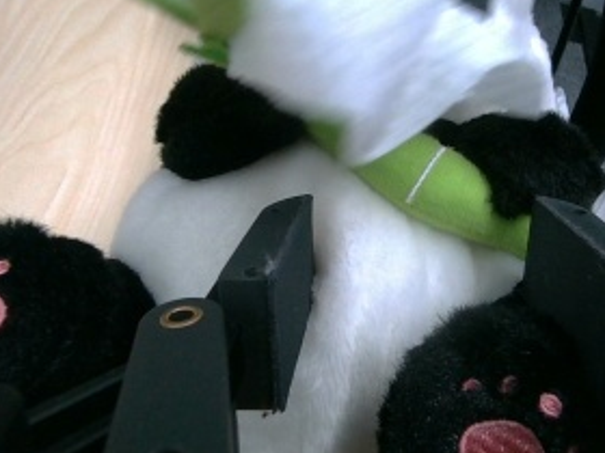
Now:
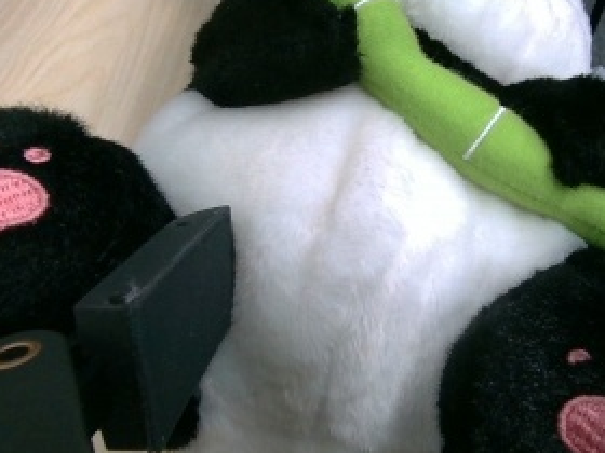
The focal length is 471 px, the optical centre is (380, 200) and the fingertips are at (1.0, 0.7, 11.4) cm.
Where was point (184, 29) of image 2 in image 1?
[171, 73]
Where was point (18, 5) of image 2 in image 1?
out of view
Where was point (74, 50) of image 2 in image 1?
[62, 95]
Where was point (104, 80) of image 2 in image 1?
[94, 126]
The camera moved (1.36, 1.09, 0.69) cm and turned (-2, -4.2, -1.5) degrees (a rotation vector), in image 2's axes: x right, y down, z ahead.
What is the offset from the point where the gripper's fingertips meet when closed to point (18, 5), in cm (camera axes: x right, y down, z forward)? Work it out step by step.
In image 1: out of view, so can't triangulate
Depth ~ 24.0 cm
Right of the camera ~ -18.7 cm
Down from the camera ~ -10.1 cm
From the fingertips = (right, down, depth) - fingertips = (-18.7, -10.1, 24.0) - (1.0, 0.7, 11.4) = (-19.7, -10.8, 12.6) cm
Between the fingers? no
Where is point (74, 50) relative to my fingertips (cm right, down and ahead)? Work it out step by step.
In image 1: (62, 95)
Lens distortion: small
Corrected for the turn = (62, 95) rotated by (2, 4.2, 1.5) degrees = (110, 75)
Disparity in x = 110 - 74 = 36 px
Pixels from centre = 110 - 380 = -270 px
Depth = (focal length * move right - pixels from centre * move ahead) / disparity = (471 * 1.36 - (-270) * 0.69) / 36 = (640.56 - (-186.3)) / 36 = 826.86 / 36 = 23.0 cm
Right of the camera ~ -15.1 cm
Down from the camera ~ -7.4 cm
From the fingertips = (right, down, depth) - fingertips = (-15.1, -7.4, 23.0) - (1.0, 0.7, 11.4) = (-16.1, -8.1, 11.6) cm
Between the fingers? no
